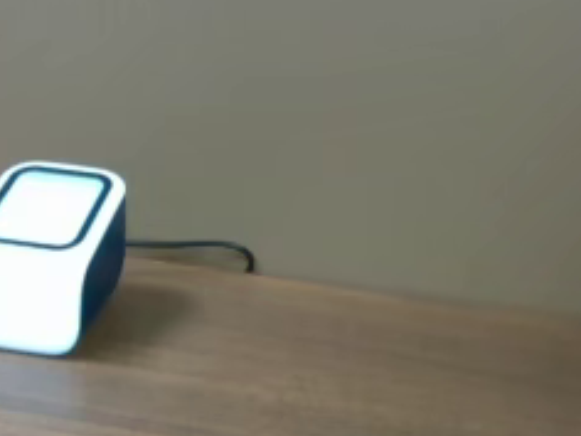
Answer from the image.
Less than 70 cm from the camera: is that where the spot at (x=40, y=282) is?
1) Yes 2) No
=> 1
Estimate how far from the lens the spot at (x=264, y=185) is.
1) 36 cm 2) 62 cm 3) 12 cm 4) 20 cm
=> 2
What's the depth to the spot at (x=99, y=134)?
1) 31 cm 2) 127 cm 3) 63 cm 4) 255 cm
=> 3
